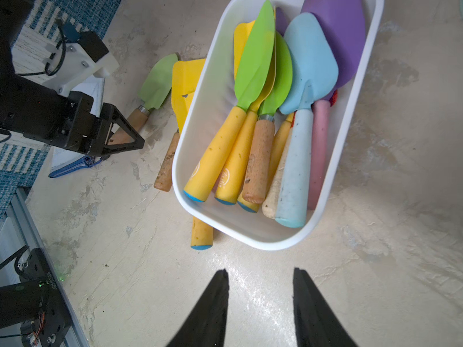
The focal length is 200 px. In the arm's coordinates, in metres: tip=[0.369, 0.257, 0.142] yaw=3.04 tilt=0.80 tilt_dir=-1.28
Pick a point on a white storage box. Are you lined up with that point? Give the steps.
White storage box: at (196, 138)
Where the gripper would land if it went straight down: (304, 253)
Error right in the image: about -0.106 m
Error up in the image: about 0.117 m
Image right, in the arm's axes = (cos(yaw), sin(yaw)) = (cos(3.04), sin(3.04)) = (-0.995, 0.101)
Image up, in the arm's axes = (-sin(yaw), cos(yaw)) = (-0.101, -0.995)
Move = error right * image right + error up * image up = -0.106 * (-0.995, 0.101) + 0.117 * (-0.101, -0.995) = (0.094, -0.127) m
New position = tip + move = (0.369, 0.257) + (0.094, -0.127) = (0.463, 0.130) m
Length of the move = sqrt(0.094^2 + (-0.127)^2) = 0.158 m
Lined up (within 0.02 m)? 0.158 >= 0.02, so no
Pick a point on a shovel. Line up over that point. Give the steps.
Shovel: at (313, 63)
Where the gripper would land if it went straight down: (304, 253)
Error right in the image: about 0.028 m
Error up in the image: about 0.171 m
Image right, in the arm's axes = (cos(yaw), sin(yaw)) = (cos(3.04), sin(3.04)) = (-0.995, 0.101)
Image up, in the arm's axes = (-sin(yaw), cos(yaw)) = (-0.101, -0.995)
Move = error right * image right + error up * image up = 0.028 * (-0.995, 0.101) + 0.171 * (-0.101, -0.995) = (-0.045, -0.167) m
New position = tip + move = (0.369, 0.257) + (-0.045, -0.167) = (0.324, 0.090) m
Length of the move = sqrt((-0.045)^2 + (-0.167)^2) = 0.173 m
Lined up before the move (within 0.02 m)? 0.173 >= 0.02, so no
